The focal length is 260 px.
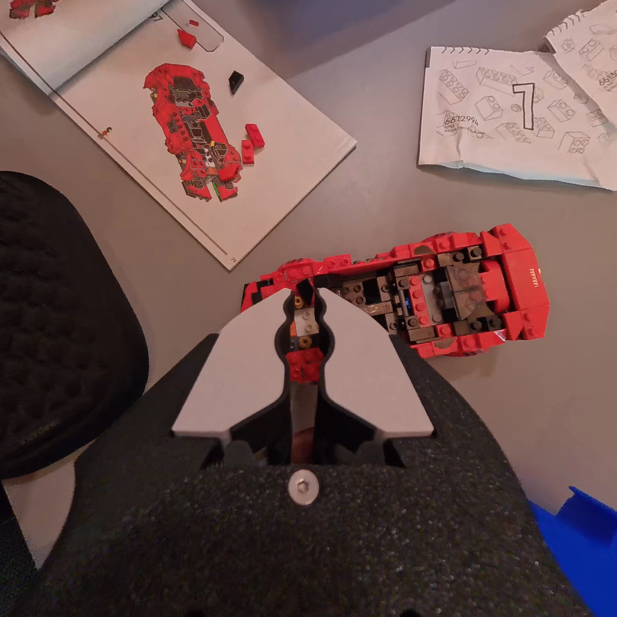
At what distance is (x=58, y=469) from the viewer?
0.161 metres

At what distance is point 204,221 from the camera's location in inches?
6.98

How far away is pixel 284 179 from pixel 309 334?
0.111 metres

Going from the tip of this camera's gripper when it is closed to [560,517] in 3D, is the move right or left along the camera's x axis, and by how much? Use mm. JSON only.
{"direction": "right", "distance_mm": 129}

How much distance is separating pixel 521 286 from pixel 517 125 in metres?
0.124

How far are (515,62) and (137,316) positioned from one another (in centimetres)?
31.9

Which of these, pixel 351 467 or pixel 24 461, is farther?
pixel 24 461

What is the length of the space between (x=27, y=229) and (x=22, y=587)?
0.254 m

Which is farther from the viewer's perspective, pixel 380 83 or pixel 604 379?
pixel 380 83

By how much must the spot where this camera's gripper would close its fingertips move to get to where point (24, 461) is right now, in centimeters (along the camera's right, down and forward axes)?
(-15.7, 9.5, 0.1)

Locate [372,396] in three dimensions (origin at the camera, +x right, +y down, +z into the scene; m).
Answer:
(0.018, 0.024, 0.072)

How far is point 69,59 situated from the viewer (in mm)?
177

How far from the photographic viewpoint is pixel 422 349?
14.2 centimetres

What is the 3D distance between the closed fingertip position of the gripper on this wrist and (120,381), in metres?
0.122

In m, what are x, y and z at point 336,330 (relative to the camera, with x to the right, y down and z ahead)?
(0.010, 0.008, 0.095)

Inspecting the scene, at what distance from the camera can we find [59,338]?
0.151 metres

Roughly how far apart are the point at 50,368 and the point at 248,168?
0.174 meters

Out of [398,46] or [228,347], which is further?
[398,46]

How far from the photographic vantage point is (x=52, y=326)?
0.152 meters

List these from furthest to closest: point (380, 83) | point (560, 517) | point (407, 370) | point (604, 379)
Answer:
point (380, 83) → point (604, 379) → point (560, 517) → point (407, 370)

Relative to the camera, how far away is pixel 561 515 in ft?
0.429

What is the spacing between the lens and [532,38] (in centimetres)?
19.1

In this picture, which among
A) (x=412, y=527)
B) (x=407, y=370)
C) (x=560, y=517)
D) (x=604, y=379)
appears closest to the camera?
(x=412, y=527)

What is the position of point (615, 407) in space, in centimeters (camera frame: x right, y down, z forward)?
(19.2, 6.2, 16.2)

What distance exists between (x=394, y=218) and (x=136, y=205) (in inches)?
7.02

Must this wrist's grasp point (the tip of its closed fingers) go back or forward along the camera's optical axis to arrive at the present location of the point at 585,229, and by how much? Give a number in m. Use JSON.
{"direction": "forward", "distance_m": 0.031}

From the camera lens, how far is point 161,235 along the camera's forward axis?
0.178m
